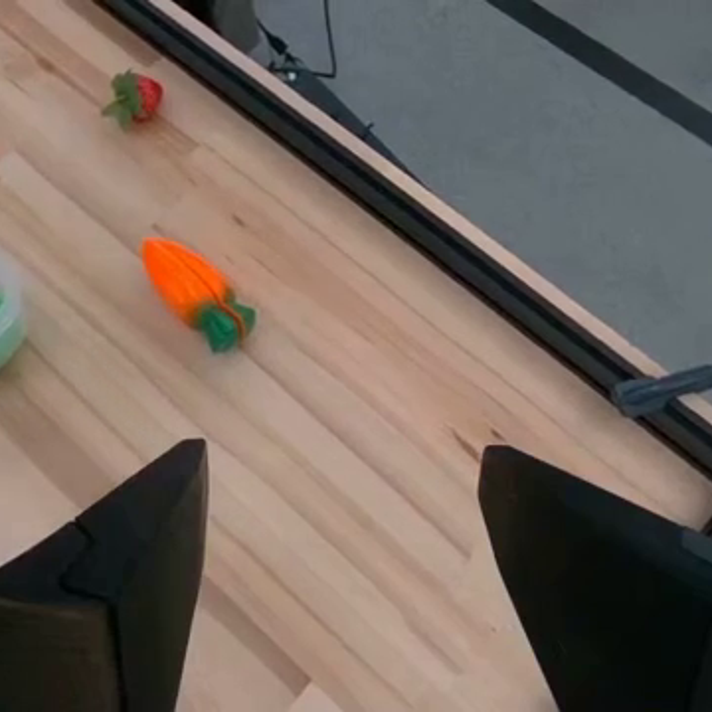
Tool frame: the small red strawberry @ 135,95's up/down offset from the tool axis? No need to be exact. Up 7 cm.
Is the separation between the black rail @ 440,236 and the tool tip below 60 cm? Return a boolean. True
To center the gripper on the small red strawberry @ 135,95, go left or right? Left.
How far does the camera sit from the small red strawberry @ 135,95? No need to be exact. 46 cm.
